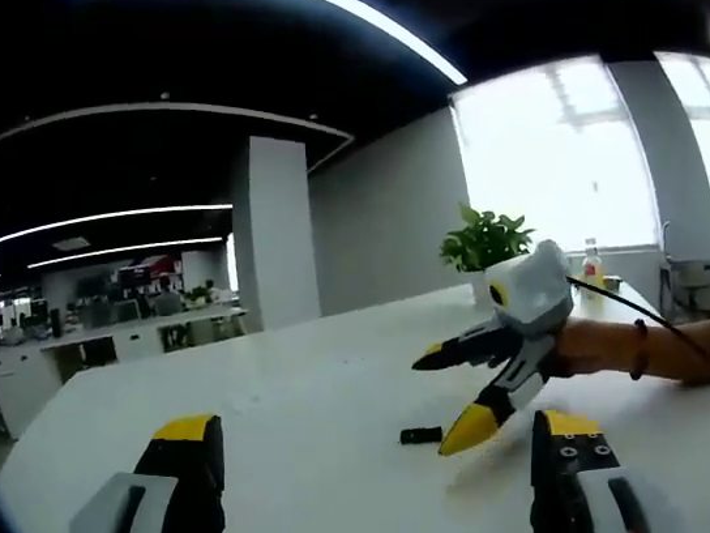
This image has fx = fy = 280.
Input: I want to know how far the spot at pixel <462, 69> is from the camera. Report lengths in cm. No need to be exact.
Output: Around 190 cm.
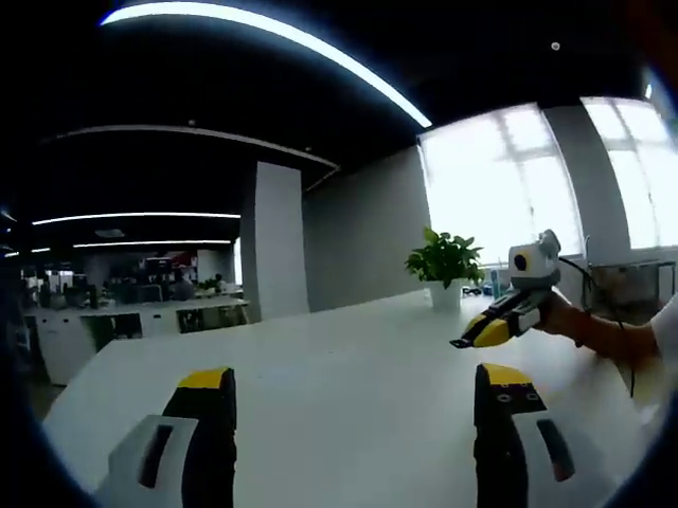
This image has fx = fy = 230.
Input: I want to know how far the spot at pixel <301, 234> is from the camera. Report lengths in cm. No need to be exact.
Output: Around 296 cm.
